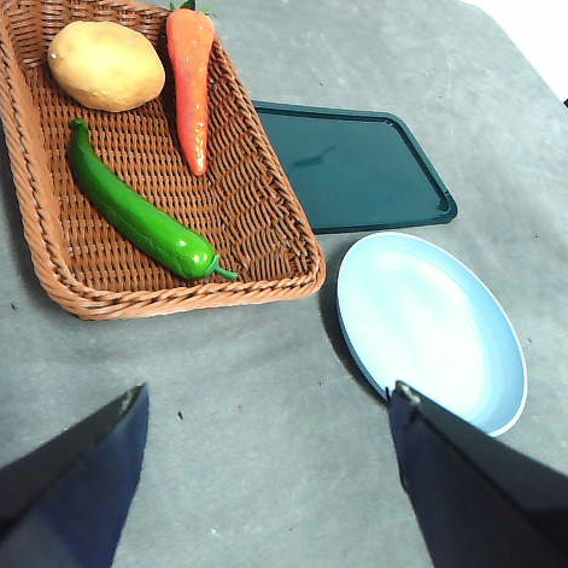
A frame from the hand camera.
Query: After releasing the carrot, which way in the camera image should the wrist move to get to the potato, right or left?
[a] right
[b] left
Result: b
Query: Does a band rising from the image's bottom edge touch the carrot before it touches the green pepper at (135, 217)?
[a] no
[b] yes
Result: a
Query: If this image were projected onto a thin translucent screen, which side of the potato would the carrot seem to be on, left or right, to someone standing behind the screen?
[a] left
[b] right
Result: a
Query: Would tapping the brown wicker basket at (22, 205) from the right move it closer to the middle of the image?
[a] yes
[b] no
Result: b
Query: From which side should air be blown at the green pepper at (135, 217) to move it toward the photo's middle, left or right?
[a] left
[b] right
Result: a
